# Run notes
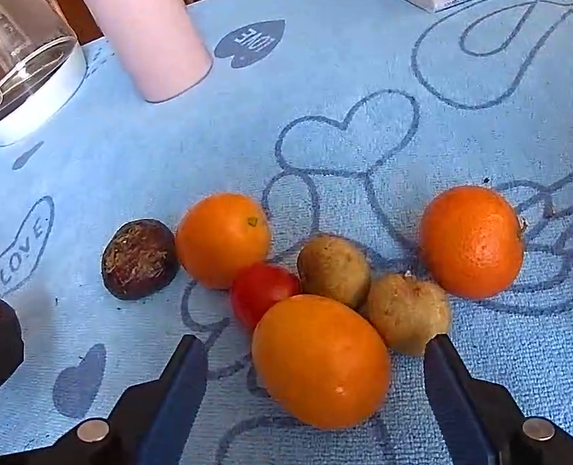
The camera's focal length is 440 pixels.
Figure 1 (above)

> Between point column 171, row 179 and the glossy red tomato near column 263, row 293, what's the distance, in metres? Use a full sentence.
A string stretched from point column 171, row 179 to the glossy red tomato near column 263, row 293 would measure 0.121 m.
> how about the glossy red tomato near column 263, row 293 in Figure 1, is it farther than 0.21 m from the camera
no
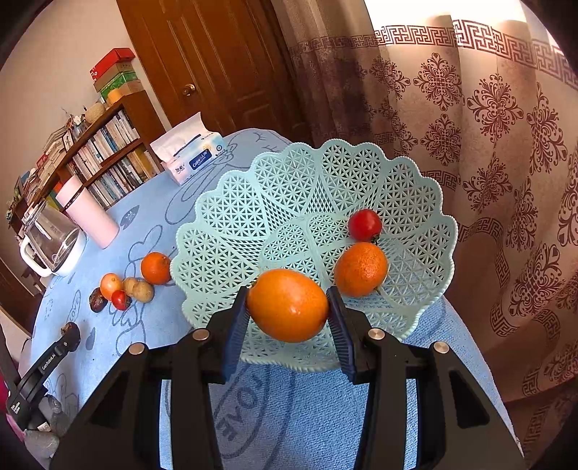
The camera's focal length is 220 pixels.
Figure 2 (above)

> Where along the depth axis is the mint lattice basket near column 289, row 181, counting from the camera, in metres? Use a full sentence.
The scene depth at the mint lattice basket near column 289, row 181 is 0.240 m.
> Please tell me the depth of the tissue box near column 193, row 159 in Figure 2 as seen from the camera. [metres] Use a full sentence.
The tissue box near column 193, row 159 in Figure 2 lies at roughly 0.386 m from the camera.
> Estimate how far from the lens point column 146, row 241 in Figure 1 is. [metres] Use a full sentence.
The distance from the camera to point column 146, row 241 in Figure 1 is 0.191 m.
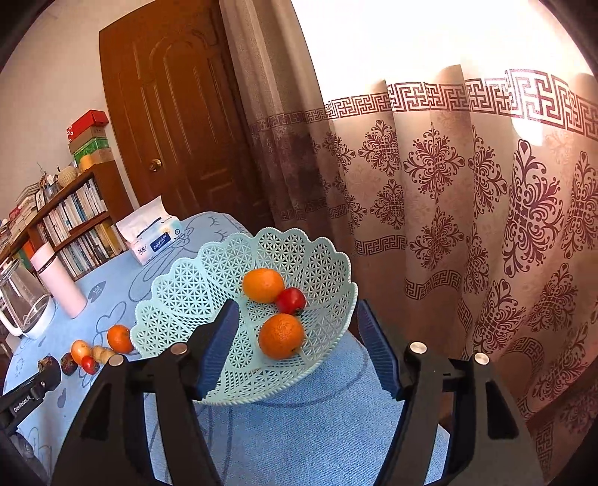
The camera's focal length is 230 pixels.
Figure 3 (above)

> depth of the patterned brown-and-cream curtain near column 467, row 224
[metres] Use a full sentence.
The camera is separated from the patterned brown-and-cream curtain near column 467, row 224 by 0.369 m.
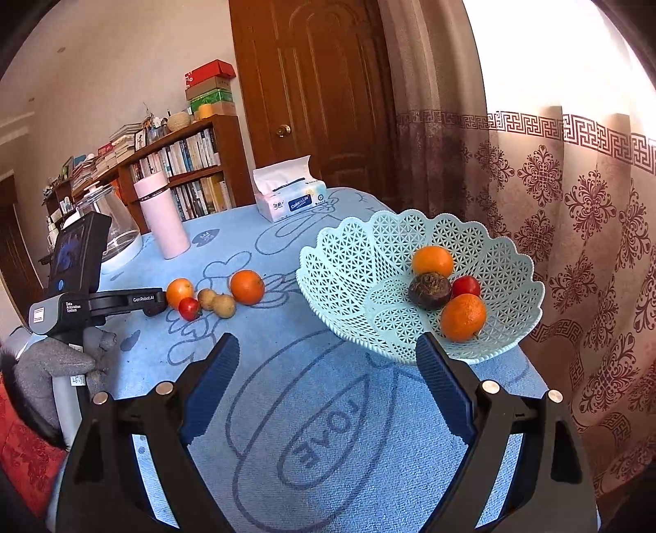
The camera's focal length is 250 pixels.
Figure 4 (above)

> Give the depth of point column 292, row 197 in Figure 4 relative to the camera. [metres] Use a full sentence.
The camera's distance to point column 292, row 197 in Figure 4 comes out to 0.463 m.
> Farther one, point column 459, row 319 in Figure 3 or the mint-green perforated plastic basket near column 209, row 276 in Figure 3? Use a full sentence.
Comparing the mint-green perforated plastic basket near column 209, row 276 in Figure 3 and point column 459, row 319 in Figure 3, the more distant object is point column 459, row 319 in Figure 3.
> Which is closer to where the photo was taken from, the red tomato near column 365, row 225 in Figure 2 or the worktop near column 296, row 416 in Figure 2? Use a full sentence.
In the depth comparison of the red tomato near column 365, row 225 in Figure 2 and the worktop near column 296, row 416 in Figure 2, the closer one is the worktop.
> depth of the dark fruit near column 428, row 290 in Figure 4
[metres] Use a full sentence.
From the lens, the dark fruit near column 428, row 290 in Figure 4 is about 0.208 m away.
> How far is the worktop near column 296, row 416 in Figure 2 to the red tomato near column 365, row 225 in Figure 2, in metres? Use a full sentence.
The direct distance between the worktop near column 296, row 416 in Figure 2 and the red tomato near column 365, row 225 in Figure 2 works out to 0.152 m.
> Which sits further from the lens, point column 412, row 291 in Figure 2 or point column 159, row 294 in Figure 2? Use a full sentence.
When point column 159, row 294 in Figure 2 and point column 412, row 291 in Figure 2 are compared by camera distance, the farther is point column 159, row 294 in Figure 2.
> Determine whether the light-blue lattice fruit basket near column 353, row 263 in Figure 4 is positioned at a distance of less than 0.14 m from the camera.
no
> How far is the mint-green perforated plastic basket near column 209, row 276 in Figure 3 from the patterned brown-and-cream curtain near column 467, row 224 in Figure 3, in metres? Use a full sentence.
The segment joining the mint-green perforated plastic basket near column 209, row 276 in Figure 3 and the patterned brown-and-cream curtain near column 467, row 224 in Figure 3 has a length of 0.469 m.
